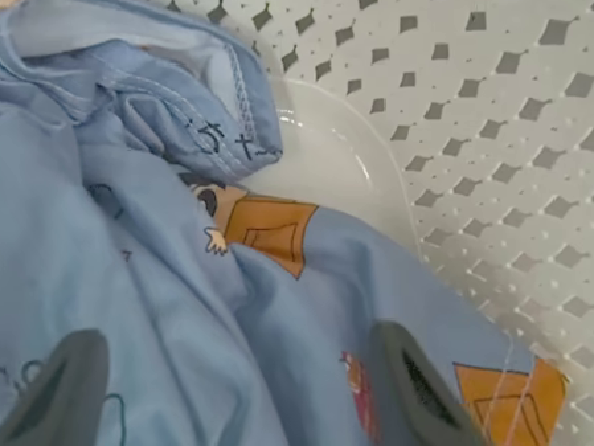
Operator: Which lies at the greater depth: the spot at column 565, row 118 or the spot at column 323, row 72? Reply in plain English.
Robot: The more distant is the spot at column 323, row 72.
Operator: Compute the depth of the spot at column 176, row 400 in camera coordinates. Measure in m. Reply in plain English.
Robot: Estimated at 0.129 m.
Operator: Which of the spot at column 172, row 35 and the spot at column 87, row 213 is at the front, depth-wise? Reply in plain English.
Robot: The spot at column 87, row 213 is nearer the lens.
